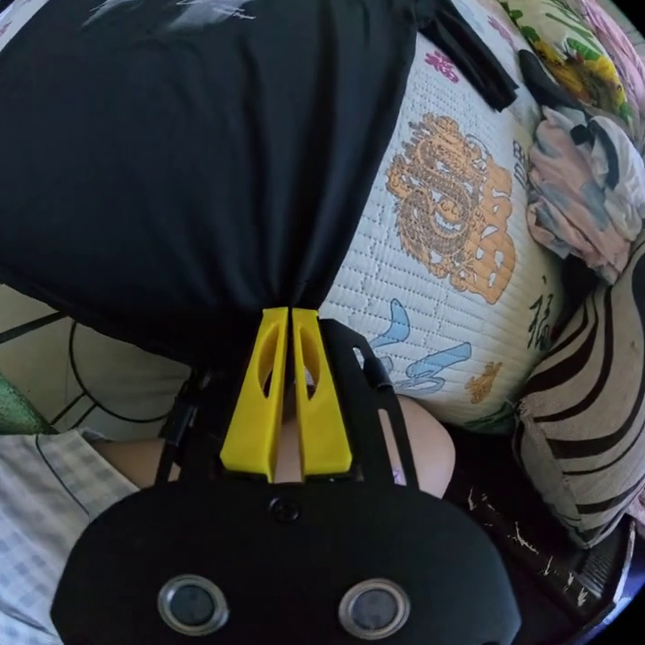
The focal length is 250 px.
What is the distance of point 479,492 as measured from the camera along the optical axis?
290mm

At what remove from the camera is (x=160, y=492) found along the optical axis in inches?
1.66

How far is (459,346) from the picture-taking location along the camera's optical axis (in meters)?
0.226

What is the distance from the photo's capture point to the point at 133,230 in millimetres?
132

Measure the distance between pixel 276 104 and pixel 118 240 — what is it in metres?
0.150

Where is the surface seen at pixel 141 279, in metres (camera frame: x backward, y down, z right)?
(-0.144, -0.030, -0.127)

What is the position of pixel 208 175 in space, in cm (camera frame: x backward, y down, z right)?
(-13.7, -9.8, -7.3)

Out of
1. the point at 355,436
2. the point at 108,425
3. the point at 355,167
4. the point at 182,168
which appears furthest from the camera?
the point at 108,425

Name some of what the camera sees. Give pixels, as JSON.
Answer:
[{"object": "striped cushion", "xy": [627, 346]}]

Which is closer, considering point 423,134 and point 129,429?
point 423,134

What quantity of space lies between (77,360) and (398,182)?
2.873 ft

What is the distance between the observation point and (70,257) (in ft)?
0.400

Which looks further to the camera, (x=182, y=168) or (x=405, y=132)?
(x=405, y=132)

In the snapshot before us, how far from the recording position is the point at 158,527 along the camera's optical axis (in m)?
0.035

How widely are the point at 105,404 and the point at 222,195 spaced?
789mm

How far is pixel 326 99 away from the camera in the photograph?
145 mm

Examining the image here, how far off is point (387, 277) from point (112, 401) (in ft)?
2.672

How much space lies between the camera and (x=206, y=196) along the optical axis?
14.0 centimetres
